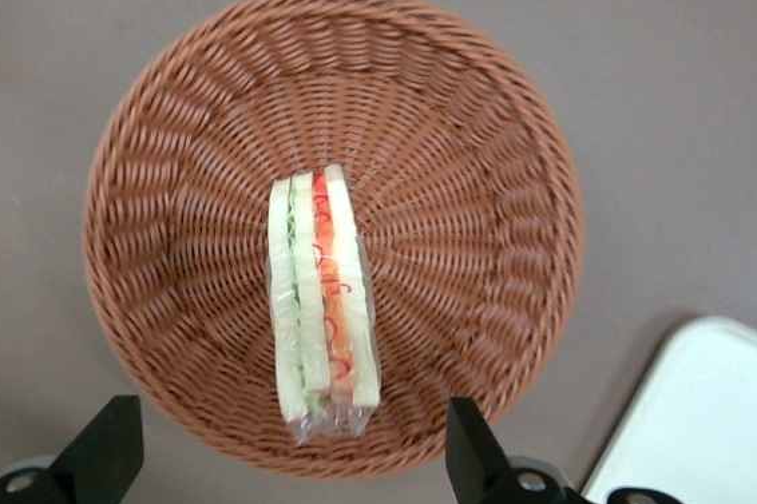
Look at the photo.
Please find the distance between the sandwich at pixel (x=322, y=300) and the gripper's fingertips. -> 0.106 meters
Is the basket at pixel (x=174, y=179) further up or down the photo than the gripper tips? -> Up
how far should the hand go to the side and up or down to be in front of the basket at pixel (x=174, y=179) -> Left 0.094 meters / up 0.061 meters
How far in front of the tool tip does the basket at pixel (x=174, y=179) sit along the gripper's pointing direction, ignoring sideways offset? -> 0.192 meters
